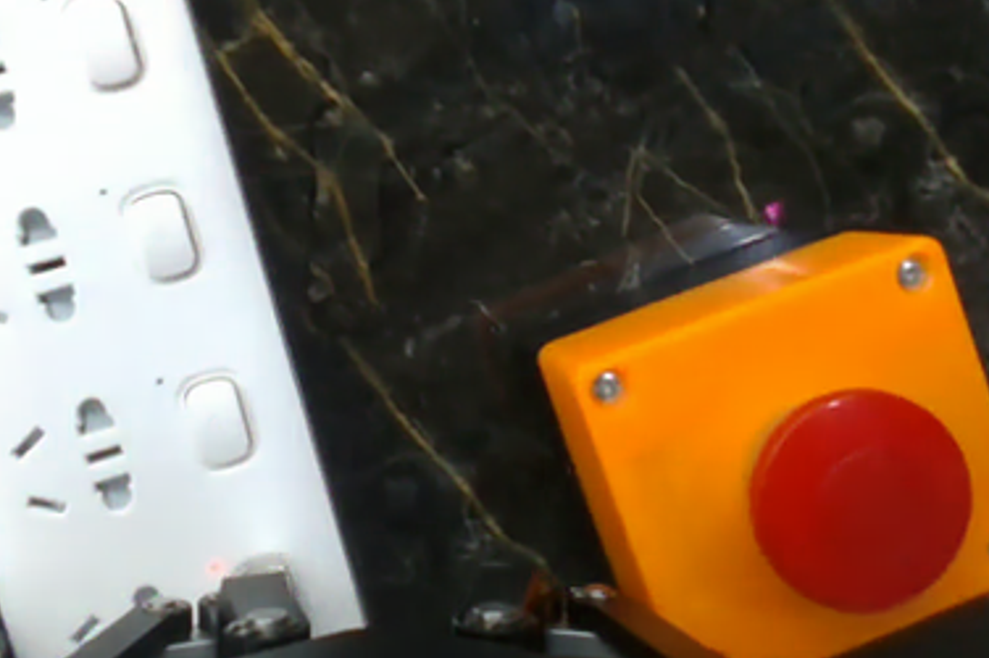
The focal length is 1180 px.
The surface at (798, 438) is 0.085 meters above the work surface.
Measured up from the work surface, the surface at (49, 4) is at 0.028 meters.
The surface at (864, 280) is 0.064 meters above the work surface.
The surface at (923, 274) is 0.065 meters above the work surface.
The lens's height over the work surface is 0.287 meters.
